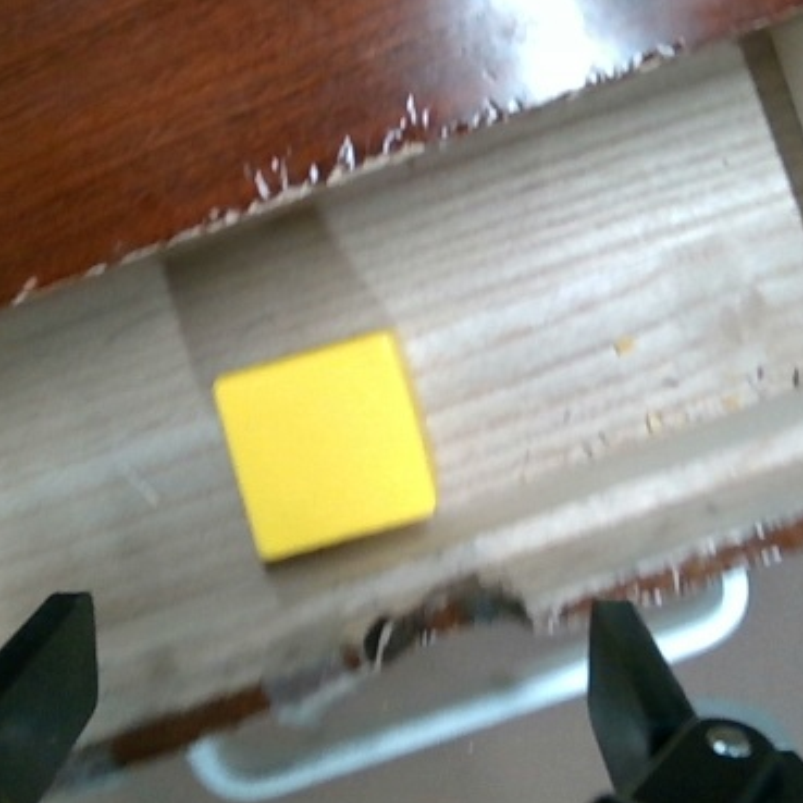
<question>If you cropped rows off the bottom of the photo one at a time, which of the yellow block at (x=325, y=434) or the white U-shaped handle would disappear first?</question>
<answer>The white U-shaped handle</answer>
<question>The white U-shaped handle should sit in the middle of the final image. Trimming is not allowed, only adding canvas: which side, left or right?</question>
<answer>Left</answer>
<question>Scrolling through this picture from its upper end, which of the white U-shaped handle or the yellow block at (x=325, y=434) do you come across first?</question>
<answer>The yellow block</answer>
